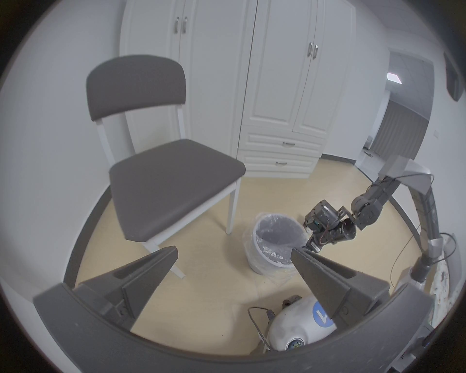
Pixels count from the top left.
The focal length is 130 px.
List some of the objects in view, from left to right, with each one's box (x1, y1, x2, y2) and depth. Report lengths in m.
- gray chair: [86, 55, 245, 253], 0.276 m
- white trash can: [243, 213, 309, 284], 0.507 m

